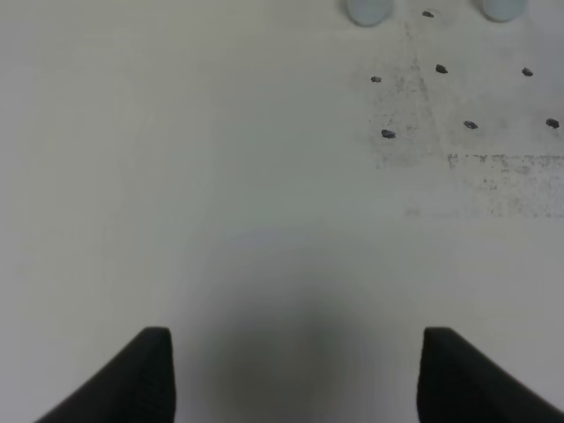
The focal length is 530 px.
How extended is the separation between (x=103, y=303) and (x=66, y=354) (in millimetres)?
38

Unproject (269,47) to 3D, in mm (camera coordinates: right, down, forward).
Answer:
(-16, -153, 489)

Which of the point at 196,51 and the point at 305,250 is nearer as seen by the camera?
the point at 305,250

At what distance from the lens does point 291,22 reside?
1.661 ft

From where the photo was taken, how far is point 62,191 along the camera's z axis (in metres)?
0.40

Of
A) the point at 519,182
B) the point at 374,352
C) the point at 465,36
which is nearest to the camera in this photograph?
the point at 374,352

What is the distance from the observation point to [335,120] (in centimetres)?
44.7

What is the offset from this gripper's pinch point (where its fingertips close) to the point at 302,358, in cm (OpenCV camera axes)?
(0.7, 6.1, 21.7)

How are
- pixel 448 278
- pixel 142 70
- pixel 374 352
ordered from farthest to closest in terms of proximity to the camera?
pixel 142 70 > pixel 448 278 > pixel 374 352

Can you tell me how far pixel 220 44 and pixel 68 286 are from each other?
0.26m

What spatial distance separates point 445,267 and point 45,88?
1.158 ft

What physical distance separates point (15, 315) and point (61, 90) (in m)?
0.20

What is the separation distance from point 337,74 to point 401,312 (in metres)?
0.22

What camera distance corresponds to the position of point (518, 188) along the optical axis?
0.42m

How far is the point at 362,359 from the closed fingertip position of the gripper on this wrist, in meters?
0.23

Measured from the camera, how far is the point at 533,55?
49.2 centimetres

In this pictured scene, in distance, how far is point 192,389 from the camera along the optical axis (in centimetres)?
32.8

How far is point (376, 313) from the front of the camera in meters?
0.36

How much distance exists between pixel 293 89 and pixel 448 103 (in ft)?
0.44

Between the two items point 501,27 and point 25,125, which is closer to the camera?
point 25,125

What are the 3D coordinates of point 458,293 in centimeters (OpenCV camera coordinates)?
(11.8, 5.4, 36.9)

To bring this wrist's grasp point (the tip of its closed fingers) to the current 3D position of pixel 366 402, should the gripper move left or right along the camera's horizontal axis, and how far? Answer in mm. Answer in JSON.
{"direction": "right", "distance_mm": 45}

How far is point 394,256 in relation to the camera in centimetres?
38.3

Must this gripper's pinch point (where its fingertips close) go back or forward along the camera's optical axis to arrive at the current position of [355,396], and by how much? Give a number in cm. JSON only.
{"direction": "forward", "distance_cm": 20.7}

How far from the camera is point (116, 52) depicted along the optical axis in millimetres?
479

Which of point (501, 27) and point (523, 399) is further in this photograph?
point (501, 27)

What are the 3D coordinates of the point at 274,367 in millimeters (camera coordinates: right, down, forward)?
(-8, 96, 337)
